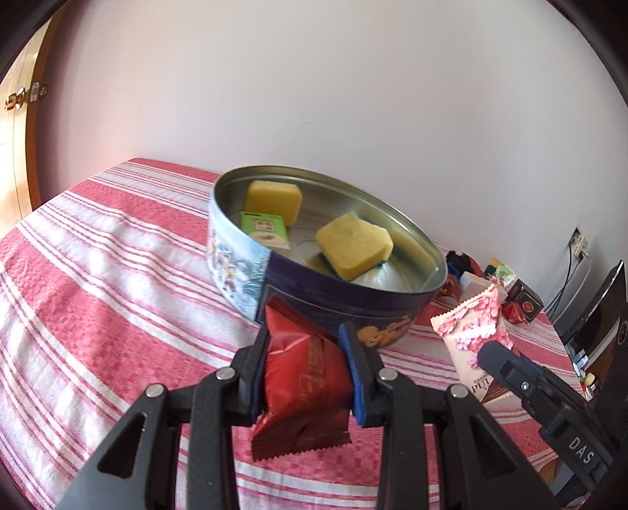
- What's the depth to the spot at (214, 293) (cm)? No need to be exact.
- 19 centimetres.
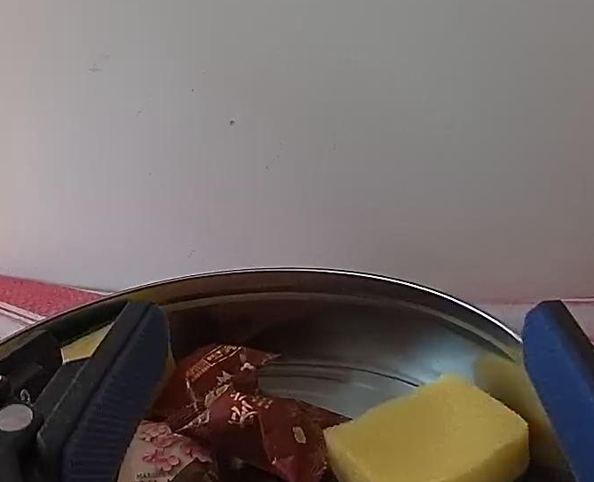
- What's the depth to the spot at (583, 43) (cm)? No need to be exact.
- 27 centimetres.
